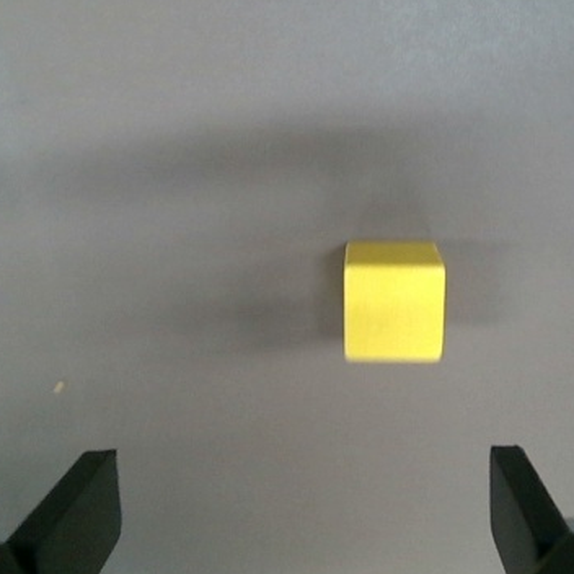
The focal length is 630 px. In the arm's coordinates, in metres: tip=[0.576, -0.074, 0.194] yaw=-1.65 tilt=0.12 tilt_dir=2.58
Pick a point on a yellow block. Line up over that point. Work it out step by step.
Yellow block: at (395, 279)
Going straight down, the gripper lands at: (343, 256)
Offset right in the image ~ 0.028 m
Offset up in the image ~ -0.001 m
Image right, in the arm's axes = (cos(yaw), sin(yaw)) = (cos(-1.65), sin(-1.65)) = (-0.079, -0.997)
Image up, in the arm's axes = (-sin(yaw), cos(yaw)) = (0.997, -0.079)
Move = offset right * image right + offset up * image up = 0.028 * (-0.079, -0.997) + (-0.001) * (0.997, -0.079) = (-0.003, -0.028) m
Goal = tip + move = (0.576, -0.074) + (-0.003, -0.028) = (0.573, -0.102) m
Distance to move = sqrt((-0.003)**2 + (-0.028)**2) = 0.028 m
Lined up to begin with (within 0.02 m)? 0.028 >= 0.02, so no
